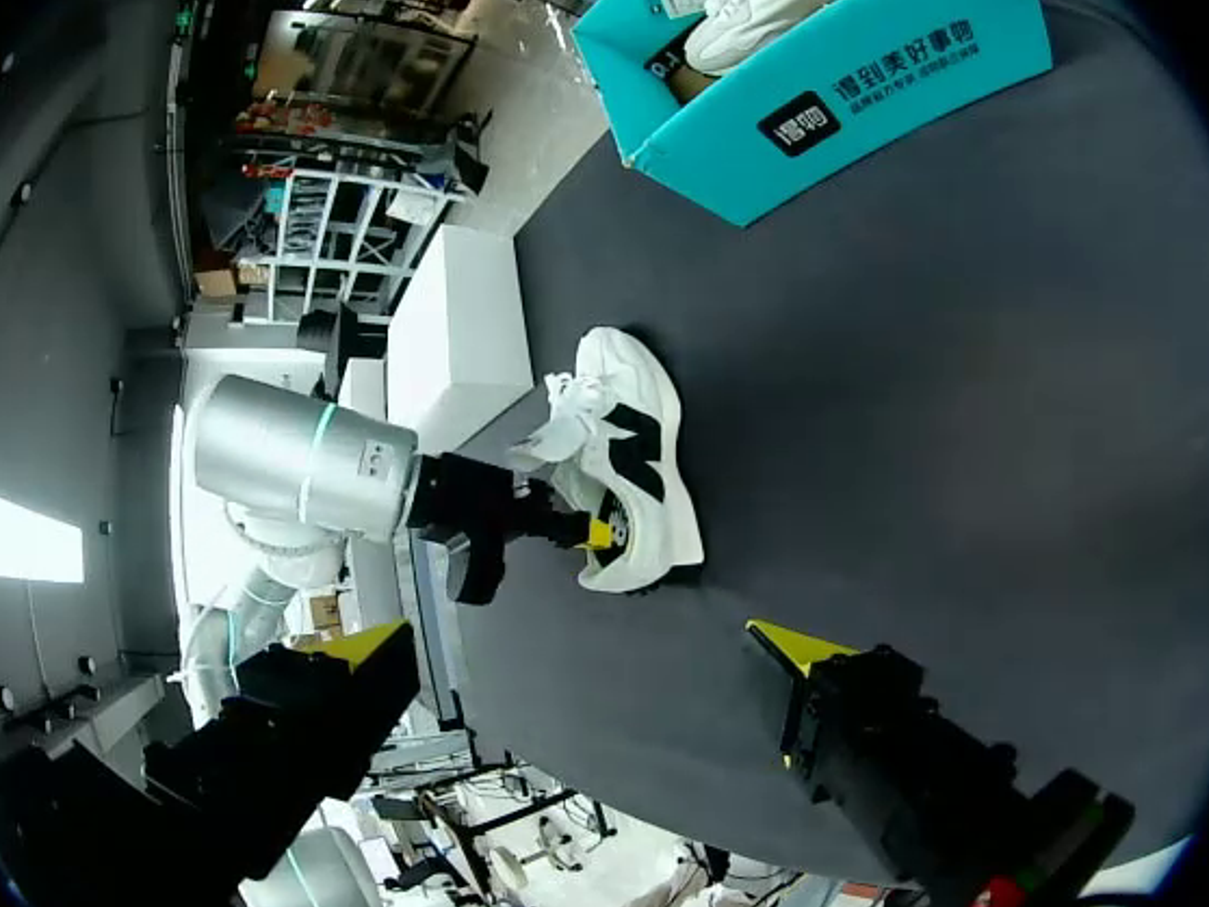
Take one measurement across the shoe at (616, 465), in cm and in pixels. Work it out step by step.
True size ≈ 22.8 cm
Edges: (565, 375), (673, 565)
Size in pixels = √((673 - 565)² + (565 - 375)²) = 219 px
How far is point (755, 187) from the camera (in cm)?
32.5
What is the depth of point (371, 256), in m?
3.79
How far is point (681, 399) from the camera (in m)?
0.46
